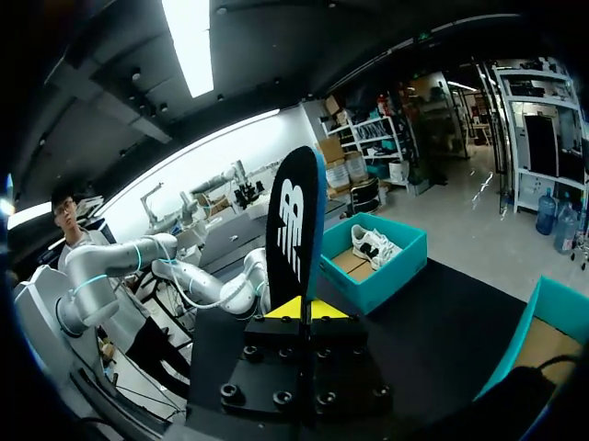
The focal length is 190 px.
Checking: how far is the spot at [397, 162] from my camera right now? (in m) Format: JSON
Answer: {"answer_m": 3.11}
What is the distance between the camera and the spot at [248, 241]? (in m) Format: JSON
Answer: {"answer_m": 1.51}
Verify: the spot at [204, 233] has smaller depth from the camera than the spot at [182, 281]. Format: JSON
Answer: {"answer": false}
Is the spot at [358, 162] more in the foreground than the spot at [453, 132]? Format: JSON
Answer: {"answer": true}
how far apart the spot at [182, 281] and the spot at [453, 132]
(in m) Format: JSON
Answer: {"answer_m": 5.72}
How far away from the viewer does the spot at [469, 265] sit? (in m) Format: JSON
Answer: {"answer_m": 1.25}
